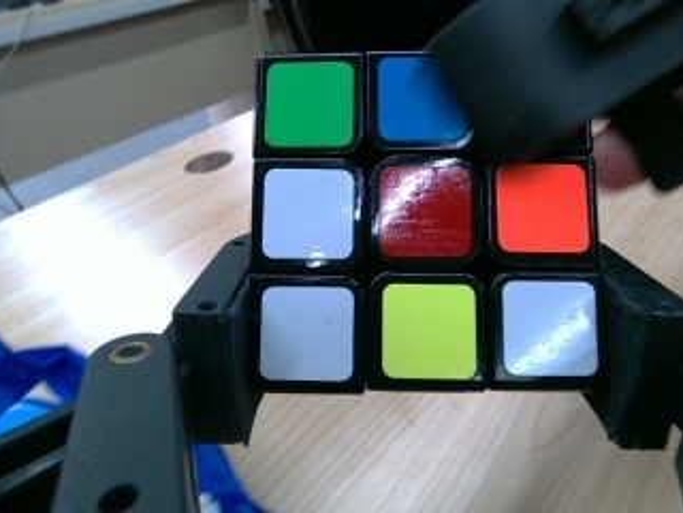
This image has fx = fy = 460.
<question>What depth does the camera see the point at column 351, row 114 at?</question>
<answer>roughly 8.0 centimeters</answer>
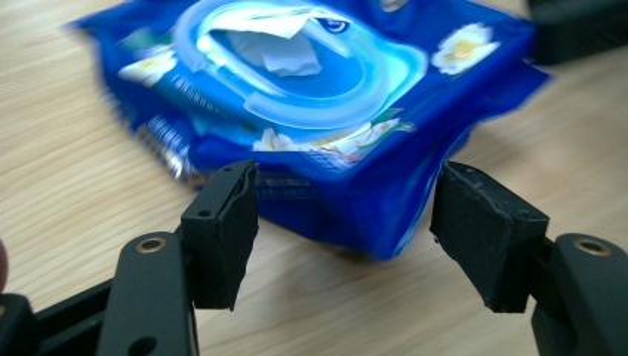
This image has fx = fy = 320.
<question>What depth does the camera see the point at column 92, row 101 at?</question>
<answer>roughly 18.3 centimeters</answer>
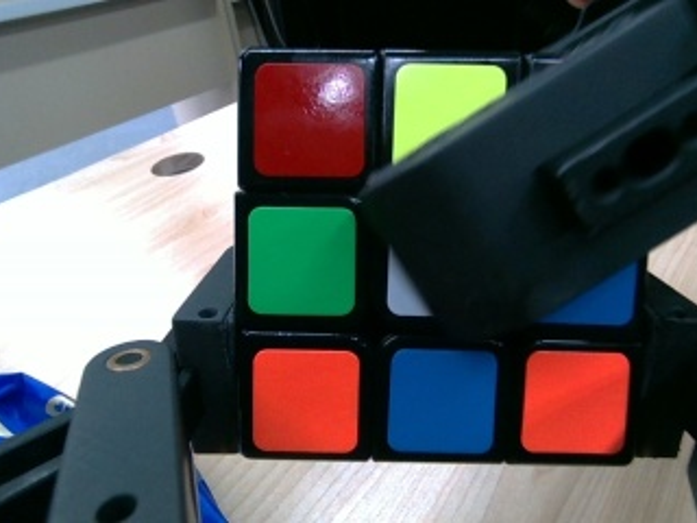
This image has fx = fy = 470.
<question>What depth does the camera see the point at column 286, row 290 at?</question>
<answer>roughly 7.0 centimeters</answer>
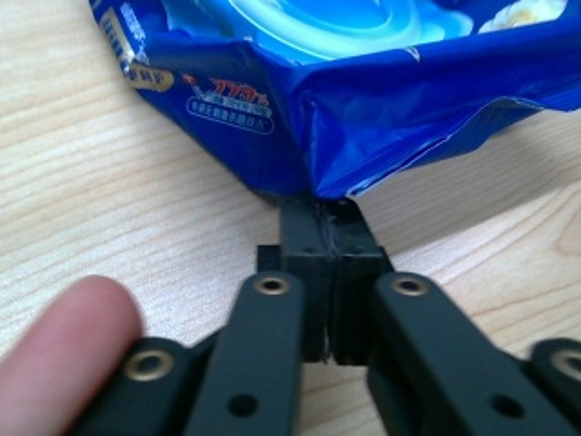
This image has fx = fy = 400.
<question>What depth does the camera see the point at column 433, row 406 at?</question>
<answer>roughly 5.3 centimeters</answer>
